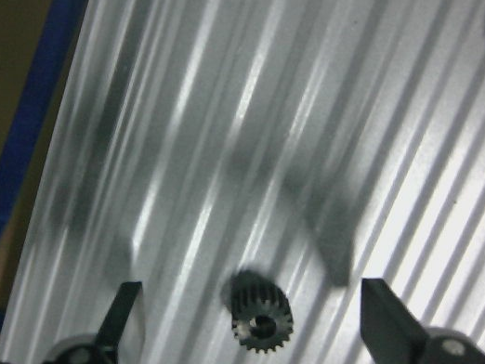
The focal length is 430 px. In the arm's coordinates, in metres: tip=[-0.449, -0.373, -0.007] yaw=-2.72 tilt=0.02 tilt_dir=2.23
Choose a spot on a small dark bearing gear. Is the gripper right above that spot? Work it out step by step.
Small dark bearing gear: pixel (262, 313)
Spot straight below the gripper: (250, 296)
Error right in the image ~ 0.003 m
Error up in the image ~ 0.000 m
Image right, in the arm's axes = (cos(yaw), sin(yaw)) = (cos(-2.72), sin(-2.72)) = (-0.912, -0.409)
Image up, in the arm's axes = (-sin(yaw), cos(yaw)) = (0.409, -0.912)
Move = error right * image right + error up * image up = 0.003 * (-0.912, -0.409) + 0.000 * (0.409, -0.912) = (-0.003, -0.001) m
Goal = tip + move = (-0.449, -0.373) + (-0.003, -0.001) = (-0.452, -0.374) m
Distance to move = sqrt((-0.003)**2 + (-0.001)**2) = 0.003 m
Lined up (within 0.02 m)? 0.003 < 0.02, so yes
